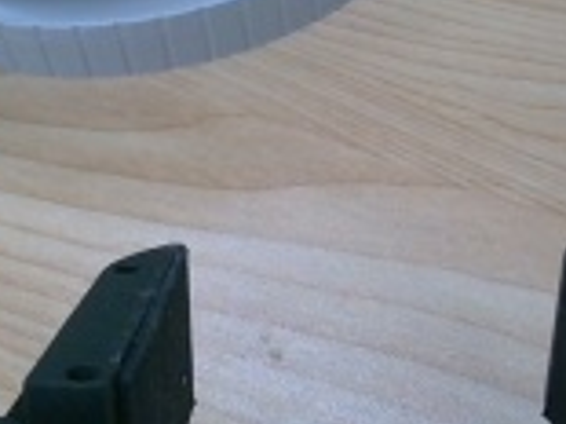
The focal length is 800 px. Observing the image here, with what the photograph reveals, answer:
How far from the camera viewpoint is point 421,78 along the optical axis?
0.639ft

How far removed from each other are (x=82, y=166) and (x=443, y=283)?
0.09 metres

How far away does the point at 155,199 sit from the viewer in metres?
0.18

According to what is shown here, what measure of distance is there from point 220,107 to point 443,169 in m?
0.06

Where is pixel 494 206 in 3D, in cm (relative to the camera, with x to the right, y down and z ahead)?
(4.5, -0.1, 16.6)

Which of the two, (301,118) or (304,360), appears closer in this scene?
(304,360)

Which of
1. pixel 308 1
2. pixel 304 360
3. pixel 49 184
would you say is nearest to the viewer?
pixel 304 360

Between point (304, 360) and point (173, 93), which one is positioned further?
point (173, 93)

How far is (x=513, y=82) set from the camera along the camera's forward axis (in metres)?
0.19

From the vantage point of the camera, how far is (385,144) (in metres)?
0.18

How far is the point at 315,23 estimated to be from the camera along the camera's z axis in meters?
0.21

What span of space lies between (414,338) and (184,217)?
0.186ft

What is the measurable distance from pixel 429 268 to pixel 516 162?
0.116 ft

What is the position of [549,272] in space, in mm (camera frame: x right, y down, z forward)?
(53, 12, 154)

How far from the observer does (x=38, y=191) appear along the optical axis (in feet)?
0.60

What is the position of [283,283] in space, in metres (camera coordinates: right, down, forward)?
(0.000, 0.014, 0.159)

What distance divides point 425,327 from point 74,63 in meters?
0.11

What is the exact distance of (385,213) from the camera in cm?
16.8

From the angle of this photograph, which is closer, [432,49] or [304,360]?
[304,360]

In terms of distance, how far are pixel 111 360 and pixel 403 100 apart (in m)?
0.13

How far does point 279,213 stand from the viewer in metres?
0.17

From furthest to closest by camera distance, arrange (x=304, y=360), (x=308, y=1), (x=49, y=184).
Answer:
(x=308, y=1)
(x=49, y=184)
(x=304, y=360)

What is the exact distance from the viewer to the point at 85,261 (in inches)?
6.57
